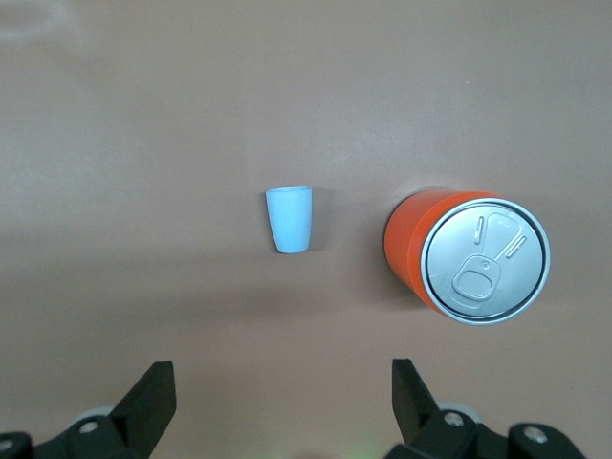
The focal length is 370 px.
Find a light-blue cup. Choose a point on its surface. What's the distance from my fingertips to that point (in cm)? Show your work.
Where the fingertips would meet: at (284, 365), depth ~ 16.4 cm
Light-blue cup: at (290, 205), depth ~ 60.3 cm
Forward = object depth - fingertip depth = 60.3 - 16.4 = 43.9 cm
Right of the fingertips ~ -1.9 cm
Down from the fingertips ~ -10.2 cm
Distance = sqrt(forward**2 + right**2 + down**2) = sqrt(43.9**2 + (-1.9)**2 + (-10.2)**2) = 45.1 cm
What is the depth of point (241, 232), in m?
0.678
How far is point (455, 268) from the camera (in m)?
0.468
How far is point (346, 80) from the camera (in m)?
0.641
